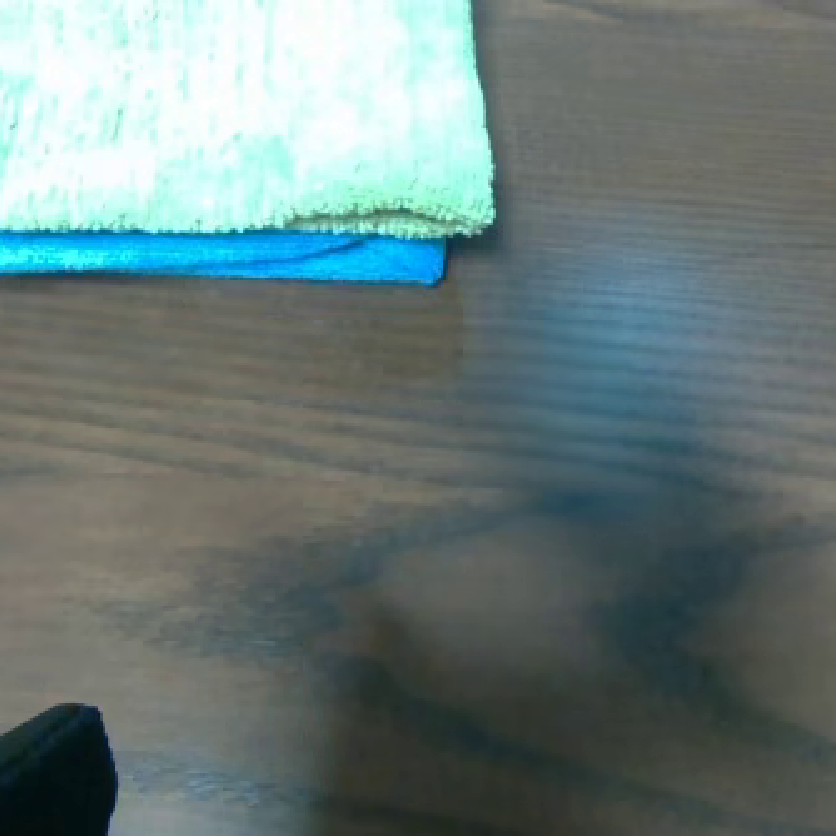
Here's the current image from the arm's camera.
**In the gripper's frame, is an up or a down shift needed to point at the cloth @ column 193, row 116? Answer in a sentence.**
For pointing at the cloth @ column 193, row 116, the required vertical shift in the end effector's frame is up.

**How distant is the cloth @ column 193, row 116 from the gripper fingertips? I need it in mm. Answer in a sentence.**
Measured from the fingertips, the cloth @ column 193, row 116 is 179 millimetres away.

